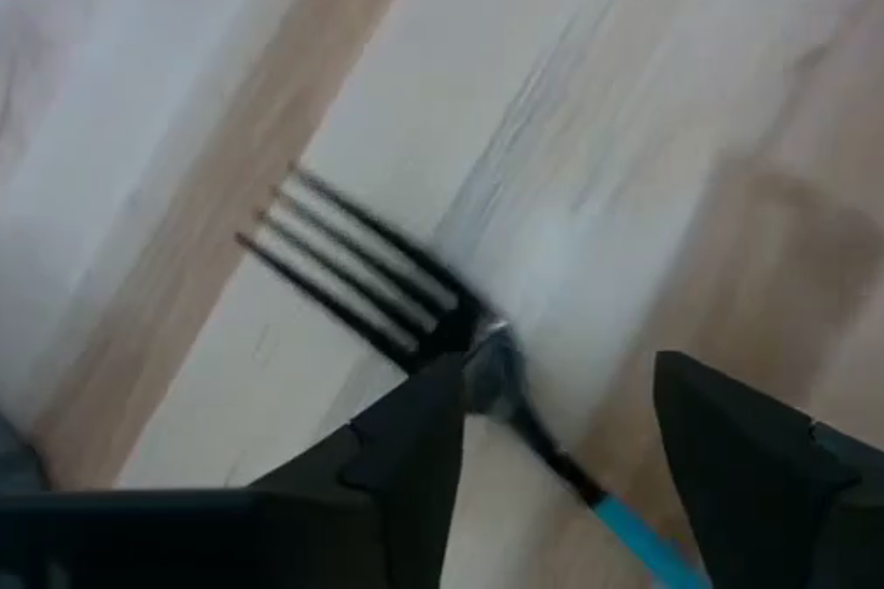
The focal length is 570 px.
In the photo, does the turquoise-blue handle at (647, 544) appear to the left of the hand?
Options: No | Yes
No

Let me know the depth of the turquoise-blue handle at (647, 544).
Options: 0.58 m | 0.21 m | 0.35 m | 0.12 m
0.12 m

